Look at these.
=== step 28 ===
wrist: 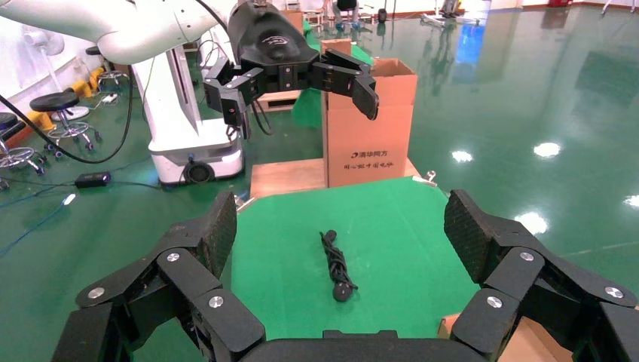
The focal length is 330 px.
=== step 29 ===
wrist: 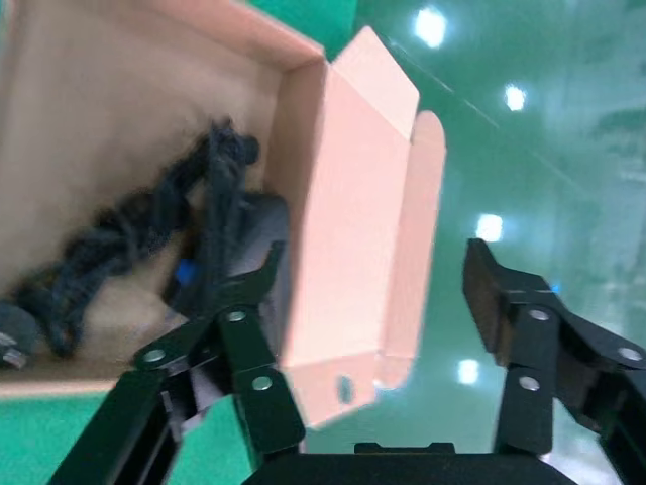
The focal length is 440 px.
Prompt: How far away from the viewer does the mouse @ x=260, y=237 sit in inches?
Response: 13.1

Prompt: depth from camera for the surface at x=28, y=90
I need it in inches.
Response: 9.8

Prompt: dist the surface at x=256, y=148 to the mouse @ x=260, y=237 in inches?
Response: 2.7

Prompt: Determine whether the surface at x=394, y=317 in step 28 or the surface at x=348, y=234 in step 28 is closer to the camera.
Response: surface at x=394, y=317 in step 28

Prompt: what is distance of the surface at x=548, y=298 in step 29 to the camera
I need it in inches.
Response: 4.6

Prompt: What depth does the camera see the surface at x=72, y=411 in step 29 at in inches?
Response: 10.5

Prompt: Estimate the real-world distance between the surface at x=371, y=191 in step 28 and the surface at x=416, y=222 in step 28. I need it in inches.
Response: 6.3

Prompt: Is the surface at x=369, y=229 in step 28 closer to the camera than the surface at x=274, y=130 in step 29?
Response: No.

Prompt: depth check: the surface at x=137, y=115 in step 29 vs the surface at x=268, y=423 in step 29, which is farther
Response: surface at x=137, y=115 in step 29

